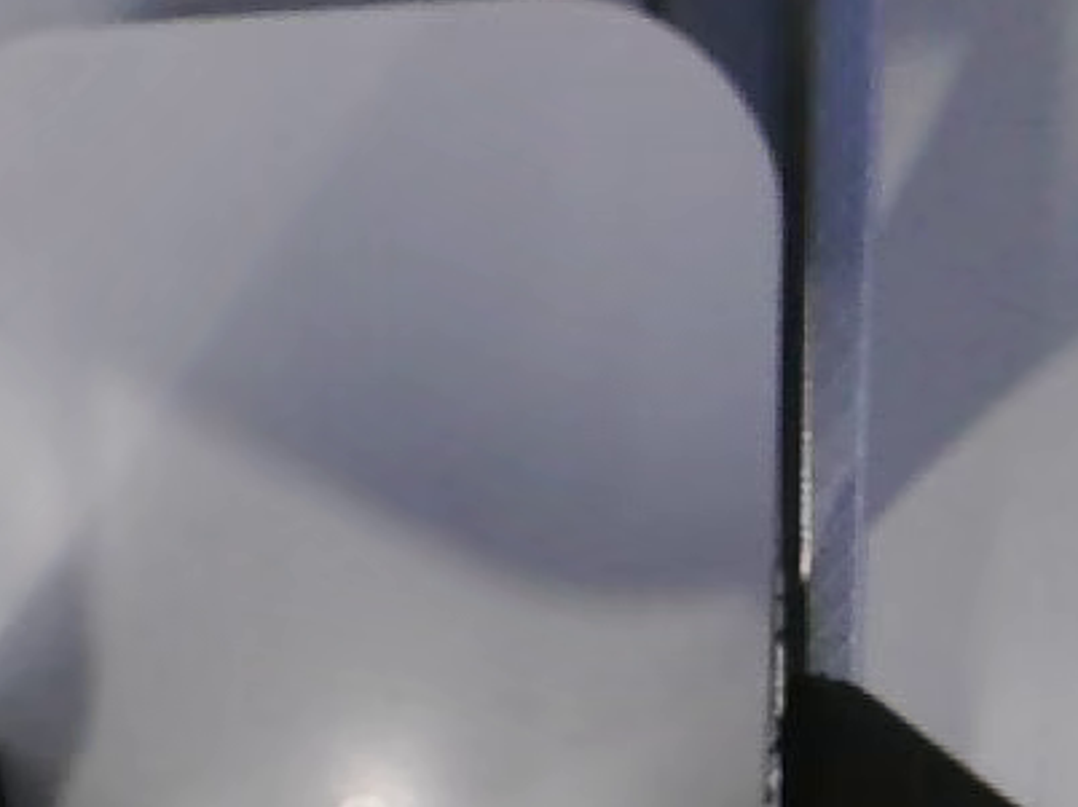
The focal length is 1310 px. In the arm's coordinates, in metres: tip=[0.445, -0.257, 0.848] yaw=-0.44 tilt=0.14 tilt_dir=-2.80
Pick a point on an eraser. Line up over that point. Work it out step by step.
Eraser: pixel (414, 569)
Where the gripper would land: (406, 766)
Gap right in the image: about 0.002 m
Gap up in the image: about 0.032 m
Image right, in the arm's axes = (cos(yaw), sin(yaw)) = (cos(-0.44), sin(-0.44)) = (0.905, -0.426)
Image up, in the arm's axes = (-sin(yaw), cos(yaw)) = (0.426, 0.905)
Move = gap right * image right + gap up * image up = 0.002 * (0.905, -0.426) + 0.032 * (0.426, 0.905) = (0.015, 0.028) m
Goal = tip + move = (0.445, -0.257) + (0.015, 0.028) = (0.460, -0.229) m
Length of the move = sqrt(0.015^2 + 0.028^2) = 0.032 m
Already lined up (within 0.02 m)? 0.032 >= 0.02, so no
